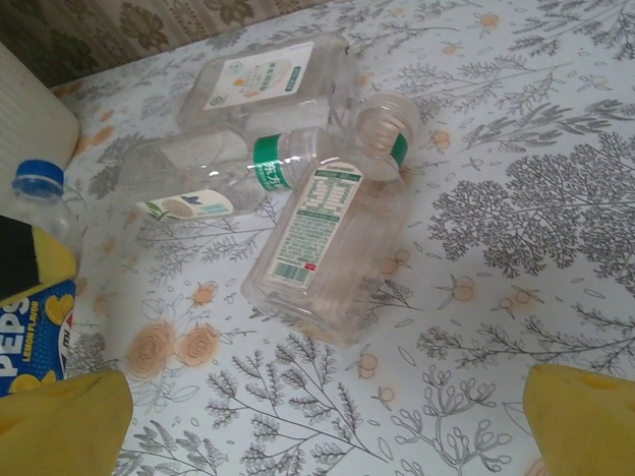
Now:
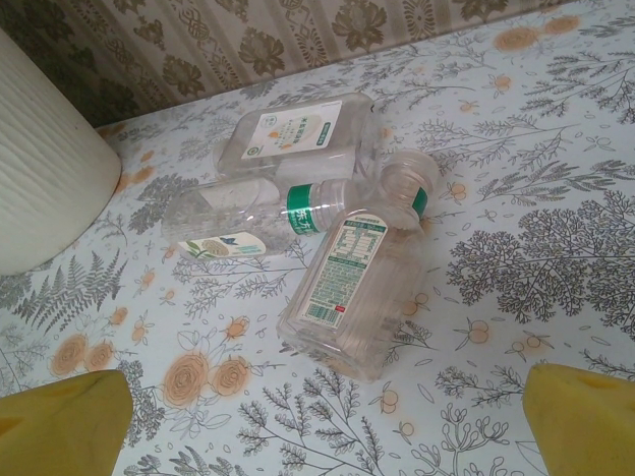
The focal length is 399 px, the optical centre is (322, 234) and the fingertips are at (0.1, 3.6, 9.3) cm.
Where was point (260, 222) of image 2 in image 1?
[227, 179]
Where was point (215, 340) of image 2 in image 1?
[181, 307]
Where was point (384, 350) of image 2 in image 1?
[362, 311]
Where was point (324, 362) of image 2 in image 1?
[297, 327]
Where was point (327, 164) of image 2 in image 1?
[297, 112]
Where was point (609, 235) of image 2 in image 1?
[603, 180]
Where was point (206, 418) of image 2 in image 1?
[172, 391]
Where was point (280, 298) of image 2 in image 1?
[250, 261]
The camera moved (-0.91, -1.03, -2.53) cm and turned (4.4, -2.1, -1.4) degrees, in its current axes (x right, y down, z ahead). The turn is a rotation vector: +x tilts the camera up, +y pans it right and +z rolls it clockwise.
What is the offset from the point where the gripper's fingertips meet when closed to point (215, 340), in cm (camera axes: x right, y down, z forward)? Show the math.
Same point in image 1: (181, 307)
Lens distortion: small
With the camera's turn undone = (181, 307) rotated by (-4.4, 2.1, 1.4) degrees = (193, 335)
Shift in x = 193 - 215 = -22 px
Pixels from centre = 193 - 322 = -129 px
Depth = (focal length · move right - pixels from centre · move ahead) / shift = (399 · (-0.91) - (-129) · (-2.53)) / (-22) = (-363.09 - 326.37) / (-22) = -689.46 / (-22) = 31.3 cm
Right of the camera = (x - centre x) · depth / focal length = (215 - 322) · 31.3 / 399 = -8.4 cm
Down from the camera = (y - centre y) · depth / focal length = (340 - 234) · 31.3 / 399 = 8.3 cm
Offset = (right, down, depth) - fingertips = (-8.4, 8.3, 31.3) - (0.1, 3.6, 9.3) = (-8.5, 4.7, 22.0) cm
Is that point where the fingertips would close? no
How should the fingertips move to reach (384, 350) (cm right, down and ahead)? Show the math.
Same point in image 1: (362, 311)
Lens distortion: small
With the camera's turn undone = (362, 311) rotated by (-4.4, 2.1, 1.4) degrees = (375, 345)
Shift in x = 375 - 384 = -9 px, too small to triangulate
Depth by eye ≈ 24.1 cm
Right of the camera = (x - centre x) · depth / focal length = (384 - 322) · 24.1 / 399 = 3.7 cm
Down from the camera = (y - centre y) · depth / focal length = (350 - 234) · 24.1 / 399 = 7.0 cm
Offset = (right, down, depth) - fingertips = (3.7, 7.0, 24.1) - (0.1, 3.6, 9.3) = (3.6, 3.4, 14.8) cm
Is that point where the fingertips would close? no
